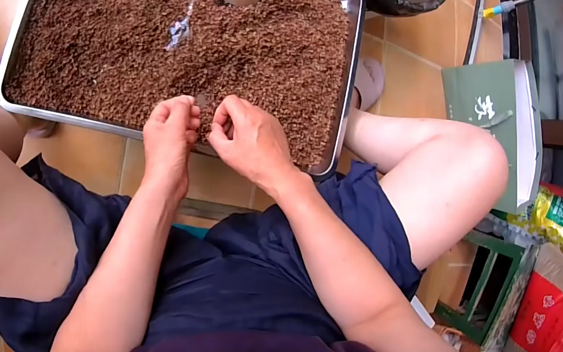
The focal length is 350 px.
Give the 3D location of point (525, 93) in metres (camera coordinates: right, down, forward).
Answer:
(0.712, -0.223, 0.783)

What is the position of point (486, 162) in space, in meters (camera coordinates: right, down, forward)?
(0.277, -0.016, 0.402)

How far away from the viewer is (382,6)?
615 mm

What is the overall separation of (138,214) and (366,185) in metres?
0.301

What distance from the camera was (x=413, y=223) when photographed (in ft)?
1.398

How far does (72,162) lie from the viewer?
0.626m

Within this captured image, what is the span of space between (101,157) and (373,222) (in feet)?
1.809

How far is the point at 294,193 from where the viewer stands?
16.06 inches

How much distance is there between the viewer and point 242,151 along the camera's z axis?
1.367ft

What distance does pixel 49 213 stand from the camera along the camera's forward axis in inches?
12.29

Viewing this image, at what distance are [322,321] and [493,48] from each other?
48.68 inches

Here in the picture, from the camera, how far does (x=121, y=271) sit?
1.076ft

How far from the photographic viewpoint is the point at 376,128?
590 millimetres

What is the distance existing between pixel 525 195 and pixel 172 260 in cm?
97.4

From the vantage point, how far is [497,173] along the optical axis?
0.407m

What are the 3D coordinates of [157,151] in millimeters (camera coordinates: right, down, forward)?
(-145, -29, 385)

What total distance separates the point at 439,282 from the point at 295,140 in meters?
0.701

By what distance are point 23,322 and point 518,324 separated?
1.122 meters
